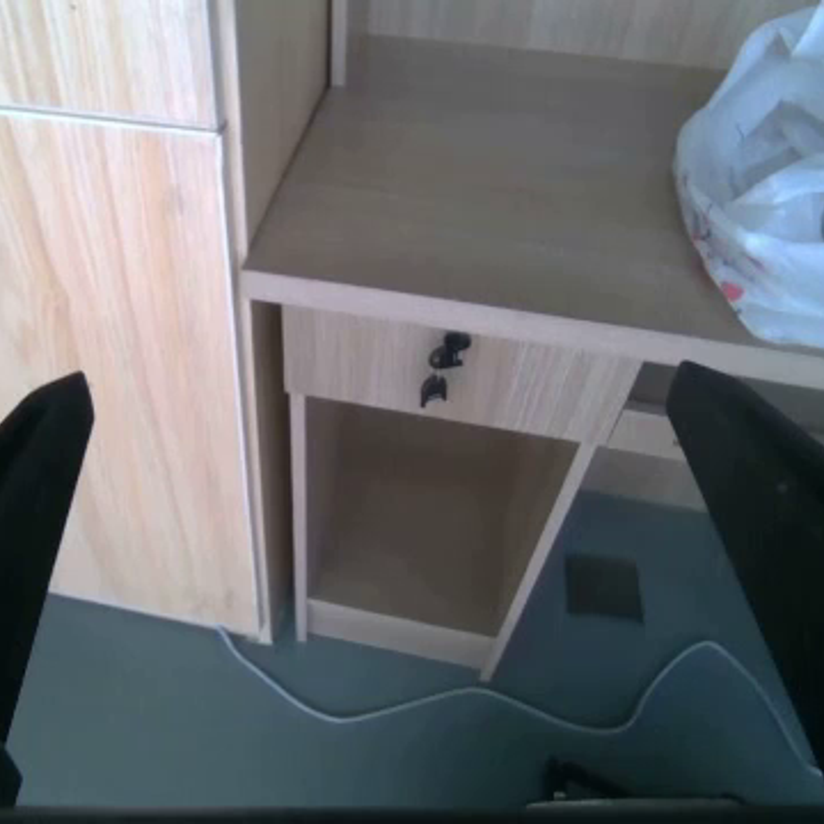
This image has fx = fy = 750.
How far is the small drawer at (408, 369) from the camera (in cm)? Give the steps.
True size: about 28.8 cm
Edges: (285, 351), (622, 402)
Size in pixels = sqrt((622 - 285)^2 + (402 - 351)^2) = 341 px
Distance = focal length * true size / size in pixels = 750 * 28.8 / 341 = 63.3 cm
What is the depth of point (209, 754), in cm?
101.3
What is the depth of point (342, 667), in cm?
108.5
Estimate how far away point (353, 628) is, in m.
1.07
